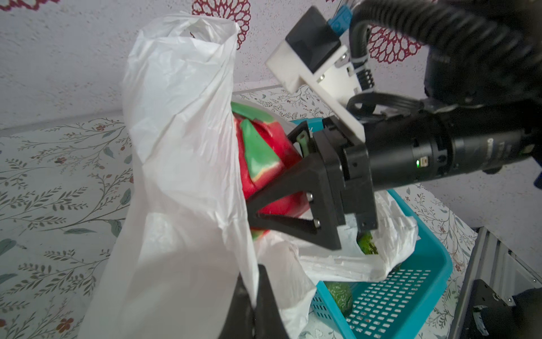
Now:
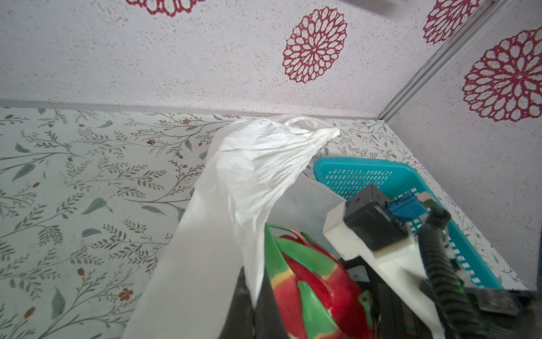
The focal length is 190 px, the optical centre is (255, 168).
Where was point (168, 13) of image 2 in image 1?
[29, 6]
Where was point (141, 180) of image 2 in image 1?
[57, 204]
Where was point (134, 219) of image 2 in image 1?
[58, 248]
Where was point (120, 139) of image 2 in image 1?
[17, 168]
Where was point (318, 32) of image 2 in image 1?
[220, 5]
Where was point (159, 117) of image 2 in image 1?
[64, 131]
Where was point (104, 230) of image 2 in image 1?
[21, 270]
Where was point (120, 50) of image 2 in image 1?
out of view
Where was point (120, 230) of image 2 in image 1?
[42, 265]
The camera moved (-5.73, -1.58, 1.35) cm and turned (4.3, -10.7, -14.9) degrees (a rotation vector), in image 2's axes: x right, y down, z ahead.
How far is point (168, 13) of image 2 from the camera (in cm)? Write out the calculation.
Match in image 1: (29, 6)
Lens distortion: small, but non-square pixels can throw off triangulation
Depth ≈ 34.2 cm
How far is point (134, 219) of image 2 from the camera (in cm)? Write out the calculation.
Match in image 1: (58, 248)
Lens distortion: small
Without the rotation = (58, 248) rotated by (-4.3, 10.7, 14.9) degrees = (104, 208)
Shift in x = 104 - 134 = -30 px
Pixels from centre = 104 - 255 = -151 px
Depth = (focal length · move right - pixels from centre · move ahead) / shift = (190 · (-5.73) - (-151) · 1.35) / (-30) = (-1088.7 - (-203.85)) / (-30) = -884.85 / (-30) = 29.5 cm
